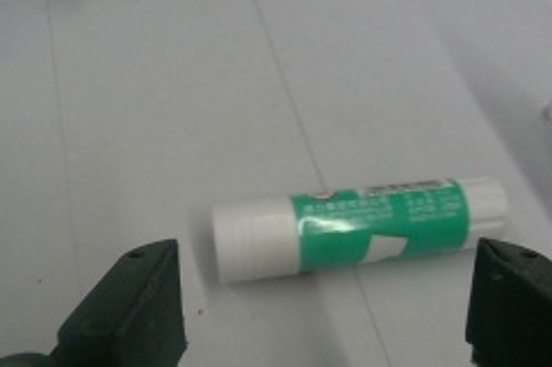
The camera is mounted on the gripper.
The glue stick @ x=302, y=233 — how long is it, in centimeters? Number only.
9
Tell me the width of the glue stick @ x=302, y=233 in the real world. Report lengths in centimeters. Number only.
2
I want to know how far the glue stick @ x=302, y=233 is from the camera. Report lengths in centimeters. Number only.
15
